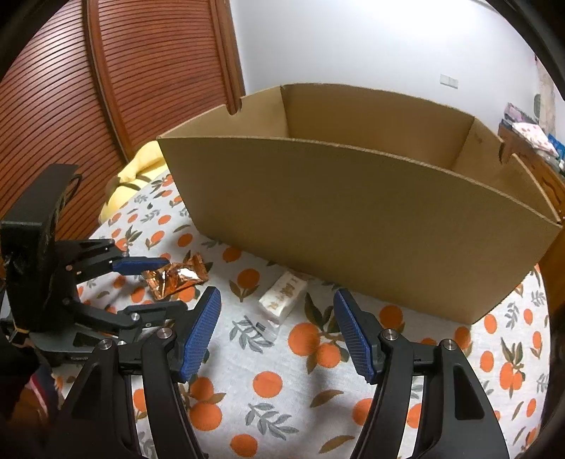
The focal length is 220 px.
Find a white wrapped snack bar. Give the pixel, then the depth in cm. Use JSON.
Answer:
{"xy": [283, 298], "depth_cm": 16.0}

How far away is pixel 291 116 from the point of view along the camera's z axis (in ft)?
1.05

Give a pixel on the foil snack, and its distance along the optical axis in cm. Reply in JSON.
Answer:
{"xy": [177, 279], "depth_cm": 19.1}

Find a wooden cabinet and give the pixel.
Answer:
(523, 148)

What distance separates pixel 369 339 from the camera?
0.236 feet

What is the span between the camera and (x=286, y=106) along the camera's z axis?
31.0 centimetres

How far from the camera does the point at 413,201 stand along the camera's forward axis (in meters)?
0.09

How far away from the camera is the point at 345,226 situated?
0.12 meters

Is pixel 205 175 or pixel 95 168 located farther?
pixel 95 168

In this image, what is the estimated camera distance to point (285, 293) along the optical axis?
16.2 cm

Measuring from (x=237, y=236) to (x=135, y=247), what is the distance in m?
0.16

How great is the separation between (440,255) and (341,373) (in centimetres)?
10.2

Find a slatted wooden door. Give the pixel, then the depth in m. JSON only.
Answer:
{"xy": [141, 71], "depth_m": 0.538}

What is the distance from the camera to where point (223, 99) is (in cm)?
101.0

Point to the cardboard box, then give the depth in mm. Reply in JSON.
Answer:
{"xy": [353, 219], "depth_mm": 117}

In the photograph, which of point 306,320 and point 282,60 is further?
point 282,60

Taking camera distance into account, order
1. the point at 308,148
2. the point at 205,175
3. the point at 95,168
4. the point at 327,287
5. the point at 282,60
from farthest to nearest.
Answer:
the point at 282,60, the point at 95,168, the point at 327,287, the point at 205,175, the point at 308,148

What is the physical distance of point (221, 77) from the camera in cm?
93.1

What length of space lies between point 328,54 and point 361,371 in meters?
2.08

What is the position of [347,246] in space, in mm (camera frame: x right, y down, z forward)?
(46, 8, 136)

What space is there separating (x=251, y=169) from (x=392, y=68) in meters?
1.95

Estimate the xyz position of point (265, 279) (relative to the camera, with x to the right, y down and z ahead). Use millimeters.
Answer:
(-11, 41, 191)
